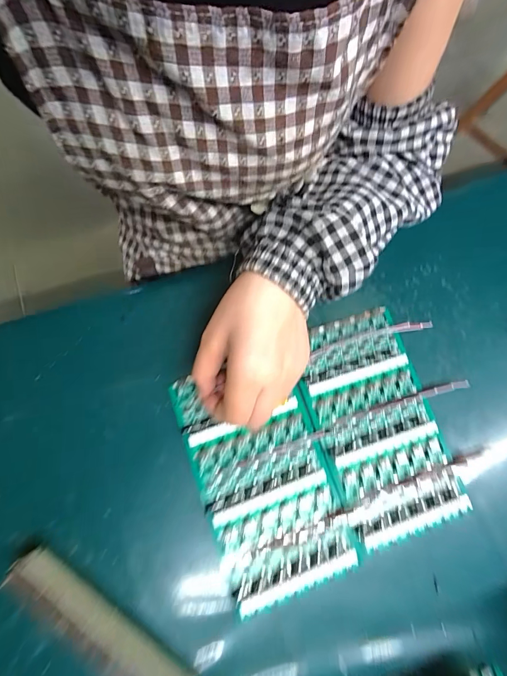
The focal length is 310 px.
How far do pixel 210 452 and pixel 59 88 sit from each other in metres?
0.264

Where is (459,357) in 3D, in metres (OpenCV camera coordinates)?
(0.196, 0.019, 0.298)

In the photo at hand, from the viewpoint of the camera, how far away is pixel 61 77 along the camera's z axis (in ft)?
0.573

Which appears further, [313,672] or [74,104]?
[313,672]

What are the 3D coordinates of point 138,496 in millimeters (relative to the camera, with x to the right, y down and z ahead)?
(-94, 129, 255)

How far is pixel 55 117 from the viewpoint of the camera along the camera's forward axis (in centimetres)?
19.3

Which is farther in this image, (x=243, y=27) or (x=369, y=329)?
(x=369, y=329)

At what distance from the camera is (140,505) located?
0.254 m

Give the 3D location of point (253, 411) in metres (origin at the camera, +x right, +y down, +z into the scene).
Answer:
(0.000, 0.054, 0.232)

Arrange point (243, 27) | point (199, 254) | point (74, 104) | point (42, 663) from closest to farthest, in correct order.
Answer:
point (243, 27) < point (74, 104) < point (42, 663) < point (199, 254)

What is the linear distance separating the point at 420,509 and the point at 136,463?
0.237m

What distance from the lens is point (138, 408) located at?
0.272 meters

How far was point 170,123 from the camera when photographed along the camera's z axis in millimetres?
198

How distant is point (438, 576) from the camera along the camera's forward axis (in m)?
0.252

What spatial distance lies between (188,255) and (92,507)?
250mm

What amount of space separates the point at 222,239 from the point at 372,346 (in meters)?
0.185

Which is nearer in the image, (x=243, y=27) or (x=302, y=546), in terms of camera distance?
(x=243, y=27)

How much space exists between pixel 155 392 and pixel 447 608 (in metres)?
0.292

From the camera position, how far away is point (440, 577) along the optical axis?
25.2cm

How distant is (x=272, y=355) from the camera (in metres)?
0.220

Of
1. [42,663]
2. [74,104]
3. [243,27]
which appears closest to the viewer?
[243,27]

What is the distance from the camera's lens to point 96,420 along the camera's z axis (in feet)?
0.884

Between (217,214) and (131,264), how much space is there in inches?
6.68
